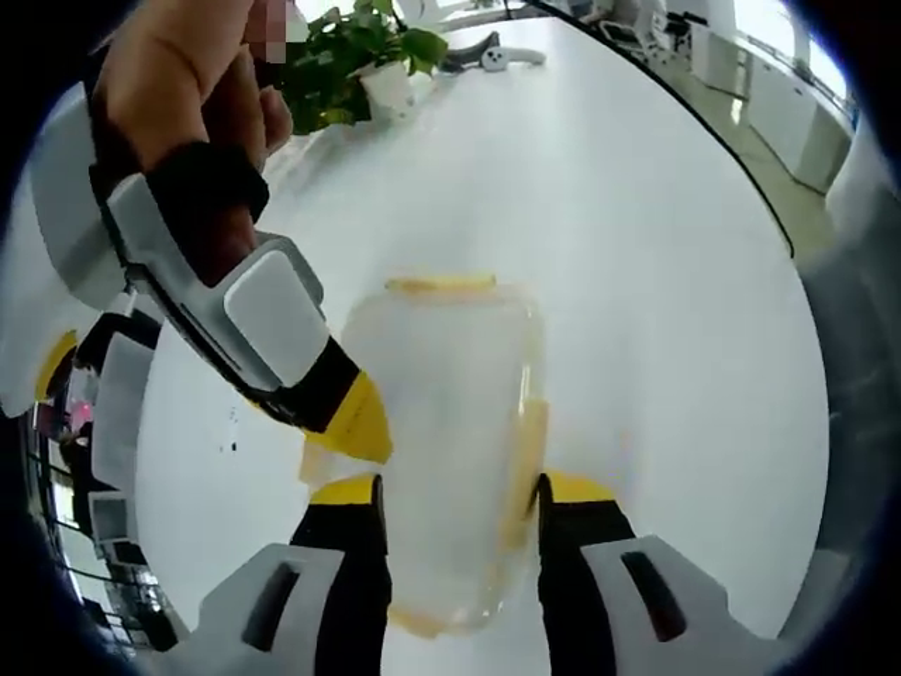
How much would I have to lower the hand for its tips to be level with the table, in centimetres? 6.6 centimetres
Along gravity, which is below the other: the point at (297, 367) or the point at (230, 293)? The point at (297, 367)
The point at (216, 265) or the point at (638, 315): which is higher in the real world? The point at (216, 265)
